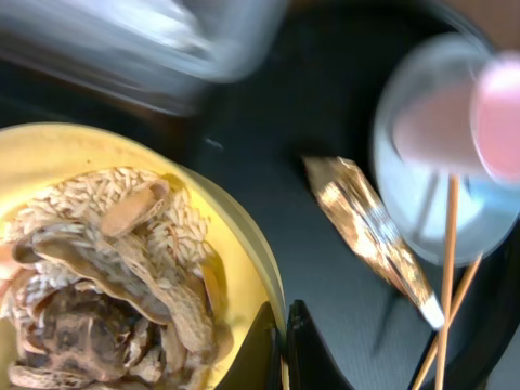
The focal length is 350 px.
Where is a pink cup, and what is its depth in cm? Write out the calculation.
Pixel: (473, 130)
Endpoints: (455, 81), (505, 183)
Span in pixels = √((505 - 455)² + (183 - 81)²) = 114 px
Actual span ≈ 7.3 cm
Distance = focal length × actual span / span in pixels = 350 × 7.3 / 114 = 22.4 cm
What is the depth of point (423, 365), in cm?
32.0
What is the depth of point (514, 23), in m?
0.363
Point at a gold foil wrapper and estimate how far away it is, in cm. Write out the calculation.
Pixel: (350, 204)
Endpoints: (320, 157), (419, 307)
Span in pixels = √((419 - 320)² + (307 - 157)²) = 180 px
Actual span ≈ 13.9 cm
Distance = focal length × actual span / span in pixels = 350 × 13.9 / 180 = 27.0 cm
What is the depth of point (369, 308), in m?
0.294
